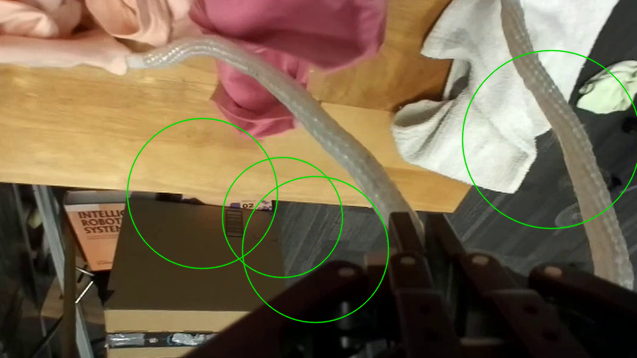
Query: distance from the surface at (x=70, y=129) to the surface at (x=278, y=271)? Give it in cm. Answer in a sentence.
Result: The surface at (x=278, y=271) lies at a distance from the surface at (x=70, y=129) of about 63.0 centimetres.
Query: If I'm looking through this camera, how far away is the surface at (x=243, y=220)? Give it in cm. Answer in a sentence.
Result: The camera sees the surface at (x=243, y=220) at a depth of 105.4 centimetres.
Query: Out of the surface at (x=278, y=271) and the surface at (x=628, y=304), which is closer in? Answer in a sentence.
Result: Of the surface at (x=278, y=271) and the surface at (x=628, y=304), the camera is closer to the surface at (x=628, y=304).
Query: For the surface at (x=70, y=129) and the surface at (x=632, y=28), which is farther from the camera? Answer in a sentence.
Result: From the camera's viewpoint, the farther of the surface at (x=70, y=129) and the surface at (x=632, y=28) is the surface at (x=632, y=28).
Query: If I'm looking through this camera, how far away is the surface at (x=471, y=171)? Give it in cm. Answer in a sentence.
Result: In camera coordinates, the surface at (x=471, y=171) has a depth of 46.1 centimetres.
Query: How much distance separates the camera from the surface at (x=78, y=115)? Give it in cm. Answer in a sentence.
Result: The distance from the camera to the surface at (x=78, y=115) is 41.8 centimetres.
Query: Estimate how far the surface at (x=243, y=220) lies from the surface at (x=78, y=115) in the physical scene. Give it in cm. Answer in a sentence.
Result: The segment joining the surface at (x=78, y=115) and the surface at (x=243, y=220) has a length of 65.7 centimetres.
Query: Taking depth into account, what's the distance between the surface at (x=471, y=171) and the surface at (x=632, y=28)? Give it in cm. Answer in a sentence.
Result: In the real scene, the surface at (x=471, y=171) and the surface at (x=632, y=28) are separated by 154.0 centimetres, point to point.
